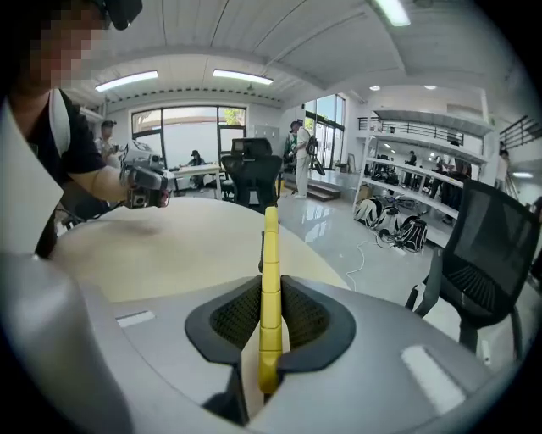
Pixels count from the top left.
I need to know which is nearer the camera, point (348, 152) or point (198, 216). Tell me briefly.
point (198, 216)
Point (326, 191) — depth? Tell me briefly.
9.5 ft from the camera.
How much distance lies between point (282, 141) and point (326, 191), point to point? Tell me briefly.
9.3 ft
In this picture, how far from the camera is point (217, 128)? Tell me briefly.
11.1 ft, roughly.
